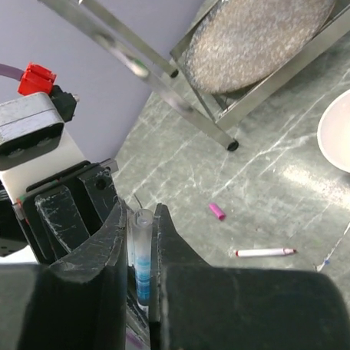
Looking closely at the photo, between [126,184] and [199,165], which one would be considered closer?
[199,165]

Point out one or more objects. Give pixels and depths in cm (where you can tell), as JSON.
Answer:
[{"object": "clear pen cap", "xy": [143, 241]}, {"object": "white pen", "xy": [264, 253], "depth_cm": 43.4}]

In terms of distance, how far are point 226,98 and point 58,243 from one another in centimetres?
39.8

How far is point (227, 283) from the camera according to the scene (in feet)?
0.109

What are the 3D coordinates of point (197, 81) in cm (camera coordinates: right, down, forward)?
(4.1, -17.3, 55.9)

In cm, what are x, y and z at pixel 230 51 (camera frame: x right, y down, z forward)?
(9.9, -22.0, 54.5)

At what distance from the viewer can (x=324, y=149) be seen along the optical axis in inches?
14.58

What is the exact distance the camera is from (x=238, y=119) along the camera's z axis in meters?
0.478

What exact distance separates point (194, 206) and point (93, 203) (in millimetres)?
354

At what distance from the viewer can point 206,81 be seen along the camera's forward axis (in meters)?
0.547

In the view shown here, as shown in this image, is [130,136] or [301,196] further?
[130,136]

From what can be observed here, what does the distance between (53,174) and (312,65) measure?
1.465ft

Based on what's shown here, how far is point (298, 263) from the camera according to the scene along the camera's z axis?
408mm

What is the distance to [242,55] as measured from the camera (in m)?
0.520

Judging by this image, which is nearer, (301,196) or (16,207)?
(16,207)

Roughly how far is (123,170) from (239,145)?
292mm

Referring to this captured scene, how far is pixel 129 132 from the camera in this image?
77.2 cm

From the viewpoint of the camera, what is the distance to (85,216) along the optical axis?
8.05 inches
